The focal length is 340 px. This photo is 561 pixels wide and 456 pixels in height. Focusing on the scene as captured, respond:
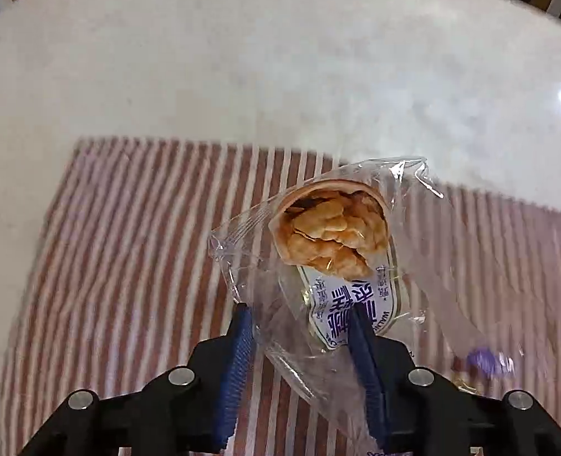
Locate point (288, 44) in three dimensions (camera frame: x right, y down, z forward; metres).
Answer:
(0.005, -0.136, 0.227)

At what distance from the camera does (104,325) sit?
144mm

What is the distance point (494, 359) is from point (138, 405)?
15.3cm

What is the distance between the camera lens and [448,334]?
0.458ft

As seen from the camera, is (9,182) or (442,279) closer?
(442,279)

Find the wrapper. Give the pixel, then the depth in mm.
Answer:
[333,272], 124 mm

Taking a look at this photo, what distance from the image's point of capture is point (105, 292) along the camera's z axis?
0.496 feet

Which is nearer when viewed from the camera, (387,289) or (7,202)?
(387,289)

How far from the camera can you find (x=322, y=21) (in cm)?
24.3

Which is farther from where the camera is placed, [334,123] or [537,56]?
[537,56]

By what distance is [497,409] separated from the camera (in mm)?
65

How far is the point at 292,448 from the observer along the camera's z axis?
121mm

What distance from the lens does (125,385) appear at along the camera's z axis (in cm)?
13.2

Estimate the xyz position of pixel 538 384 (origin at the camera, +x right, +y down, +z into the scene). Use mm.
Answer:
(131, 82, 125)

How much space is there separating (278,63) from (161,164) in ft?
0.351

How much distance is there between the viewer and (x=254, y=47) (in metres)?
0.225

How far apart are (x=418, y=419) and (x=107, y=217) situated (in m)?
0.169

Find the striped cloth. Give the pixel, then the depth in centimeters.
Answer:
[123, 249], 16.0 centimeters

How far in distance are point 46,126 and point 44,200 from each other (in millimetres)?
70
